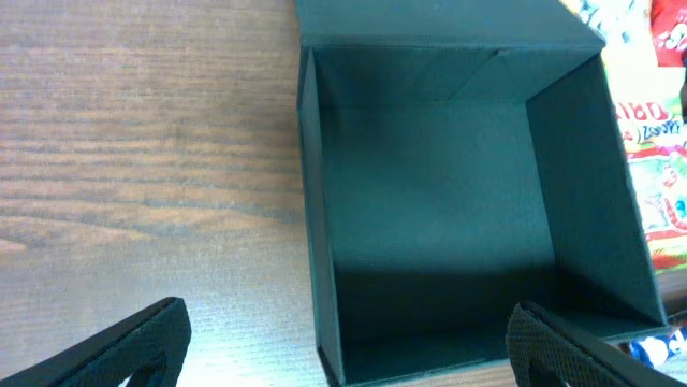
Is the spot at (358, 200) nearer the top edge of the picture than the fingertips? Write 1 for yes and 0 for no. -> 1.
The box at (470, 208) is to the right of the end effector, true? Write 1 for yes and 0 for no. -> 1
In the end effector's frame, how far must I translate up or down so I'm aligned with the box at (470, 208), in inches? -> 2.3 inches down.
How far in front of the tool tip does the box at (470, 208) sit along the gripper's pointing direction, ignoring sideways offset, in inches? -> 6.7 inches.
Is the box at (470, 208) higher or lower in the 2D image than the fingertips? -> Higher.
